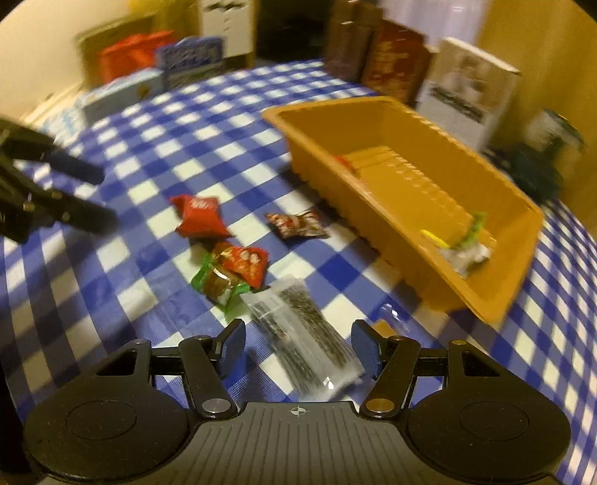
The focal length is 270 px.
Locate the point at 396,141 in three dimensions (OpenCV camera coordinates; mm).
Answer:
(137, -162, 347)

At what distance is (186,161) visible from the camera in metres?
0.284

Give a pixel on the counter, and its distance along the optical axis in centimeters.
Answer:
(157, 157), 28.2 centimeters

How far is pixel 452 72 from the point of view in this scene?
1.095 feet

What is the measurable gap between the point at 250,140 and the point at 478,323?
324 mm

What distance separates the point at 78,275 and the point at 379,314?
253 millimetres

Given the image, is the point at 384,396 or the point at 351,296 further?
the point at 351,296

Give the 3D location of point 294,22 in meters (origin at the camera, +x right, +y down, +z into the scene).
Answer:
(-0.011, -0.743, 0.648)

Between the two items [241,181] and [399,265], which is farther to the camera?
[241,181]

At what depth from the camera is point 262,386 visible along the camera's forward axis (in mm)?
165

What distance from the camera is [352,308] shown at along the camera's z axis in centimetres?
20.8

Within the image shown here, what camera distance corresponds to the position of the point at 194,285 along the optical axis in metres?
0.198

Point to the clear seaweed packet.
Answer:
(302, 341)

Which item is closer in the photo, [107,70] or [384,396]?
[384,396]

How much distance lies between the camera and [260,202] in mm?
263

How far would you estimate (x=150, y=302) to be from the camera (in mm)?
187

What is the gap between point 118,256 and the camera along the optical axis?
203 millimetres

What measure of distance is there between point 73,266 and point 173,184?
131mm

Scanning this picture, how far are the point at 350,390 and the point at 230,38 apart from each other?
157.2 cm
